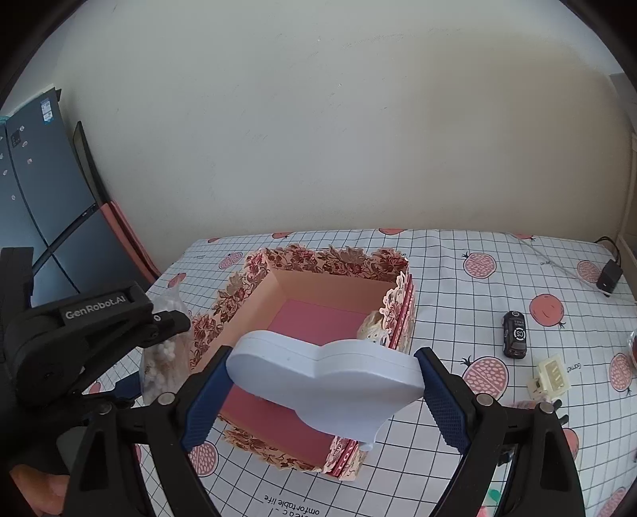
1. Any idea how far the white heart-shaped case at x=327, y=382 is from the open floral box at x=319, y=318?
293 millimeters
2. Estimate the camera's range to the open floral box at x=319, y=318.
384 millimeters
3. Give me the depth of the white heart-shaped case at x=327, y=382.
93 millimeters
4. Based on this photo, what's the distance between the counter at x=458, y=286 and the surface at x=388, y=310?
204 millimeters
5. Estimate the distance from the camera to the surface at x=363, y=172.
514 millimeters
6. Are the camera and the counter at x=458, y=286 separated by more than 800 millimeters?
no
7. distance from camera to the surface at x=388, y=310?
217 millimeters
